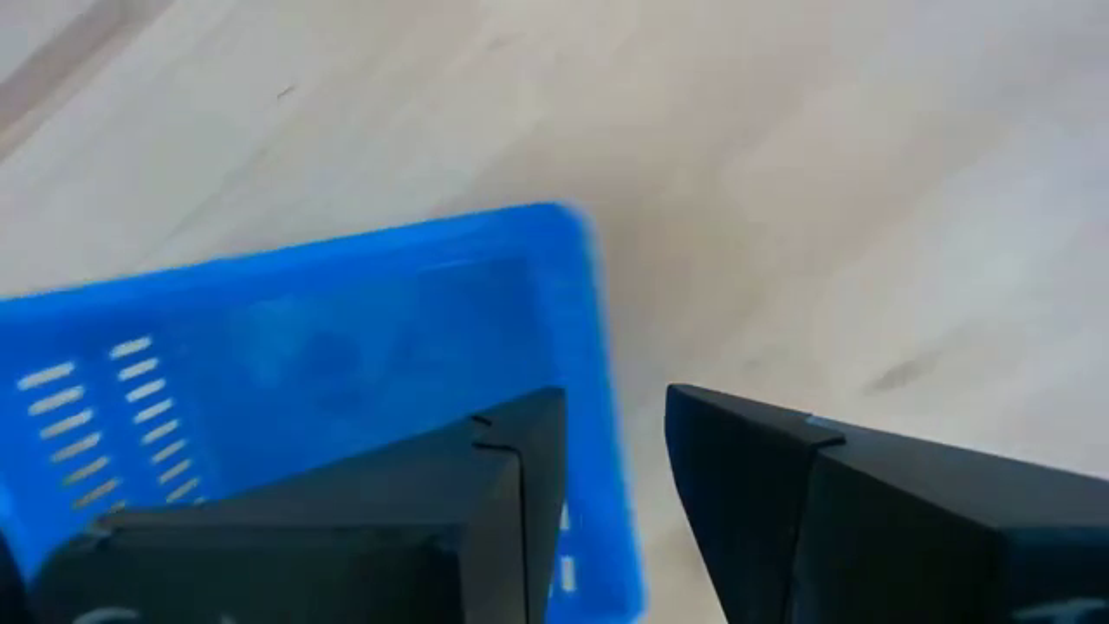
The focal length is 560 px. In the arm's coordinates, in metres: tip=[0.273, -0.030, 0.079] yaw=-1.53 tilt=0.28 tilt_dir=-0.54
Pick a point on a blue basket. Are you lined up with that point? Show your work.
Blue basket: at (201, 378)
Spot straight below the gripper: (552, 348)
Gap right in the image ≈ -0.115 m
Gap up in the image ≈ -0.007 m
Image right, in the arm's axes = (cos(yaw), sin(yaw)) = (cos(-1.53), sin(-1.53)) = (0.041, -0.999)
Image up, in the arm's axes = (-sin(yaw), cos(yaw)) = (0.999, 0.041)
Move = gap right × image right + gap up × image up = -0.115 × (0.041, -0.999) + (-0.007) × (0.999, 0.041) = (-0.012, 0.115) m
New position = tip + move = (0.273, -0.030) + (-0.012, 0.115) = (0.261, 0.085) m
Length of the move = √((-0.012)² + 0.115²) = 0.116 m
Lined up (within 0.02 m)? 0.116 ≥ 0.02, so no
